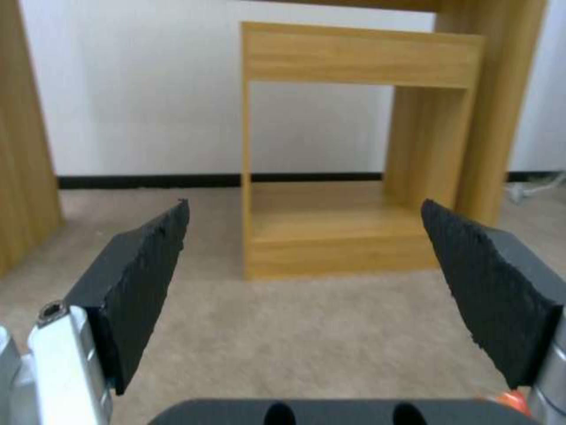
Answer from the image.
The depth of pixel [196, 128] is 122 centimetres.
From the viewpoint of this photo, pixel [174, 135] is 122 centimetres away.
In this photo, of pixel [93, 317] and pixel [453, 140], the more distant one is pixel [453, 140].
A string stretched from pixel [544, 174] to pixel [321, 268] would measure 138 centimetres.
